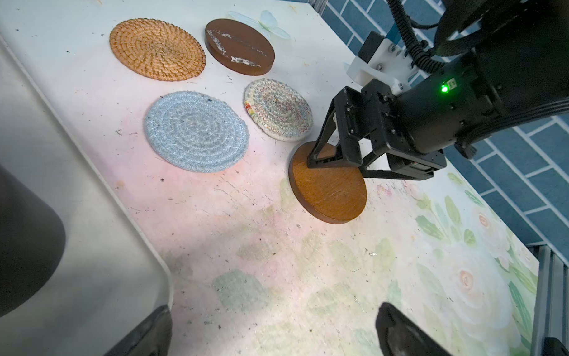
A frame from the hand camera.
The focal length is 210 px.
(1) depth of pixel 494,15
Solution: 141 mm
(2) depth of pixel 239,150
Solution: 240 mm
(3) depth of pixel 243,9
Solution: 416 mm
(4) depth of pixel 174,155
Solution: 204 mm
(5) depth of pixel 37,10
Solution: 230 mm
